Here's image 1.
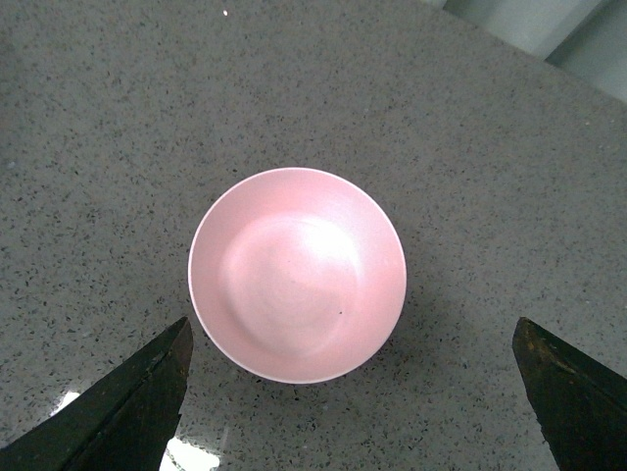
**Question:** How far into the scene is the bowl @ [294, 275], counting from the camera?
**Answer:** 257 mm.

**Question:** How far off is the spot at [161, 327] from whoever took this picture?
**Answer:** 233 mm.

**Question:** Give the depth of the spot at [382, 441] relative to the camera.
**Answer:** 236 mm.

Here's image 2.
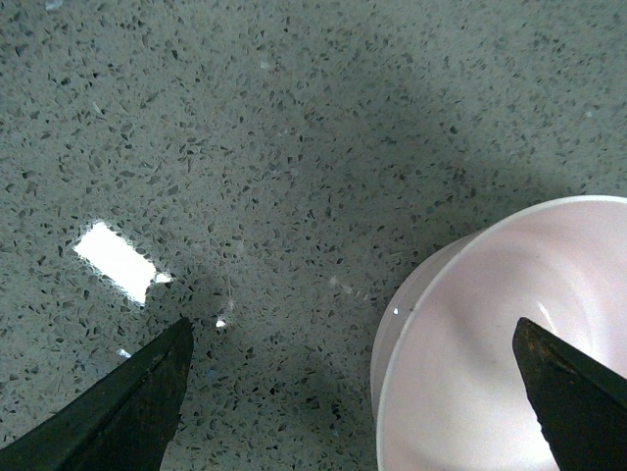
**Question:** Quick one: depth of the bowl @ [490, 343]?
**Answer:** 144 mm.

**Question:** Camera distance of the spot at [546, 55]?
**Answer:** 147 mm.

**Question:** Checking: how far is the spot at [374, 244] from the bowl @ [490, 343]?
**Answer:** 58 mm.

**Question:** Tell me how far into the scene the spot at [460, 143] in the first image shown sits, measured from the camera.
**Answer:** 315 mm.

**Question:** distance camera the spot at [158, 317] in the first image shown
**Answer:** 234 mm.

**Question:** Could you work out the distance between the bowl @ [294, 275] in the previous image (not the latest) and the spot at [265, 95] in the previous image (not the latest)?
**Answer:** 140 mm.

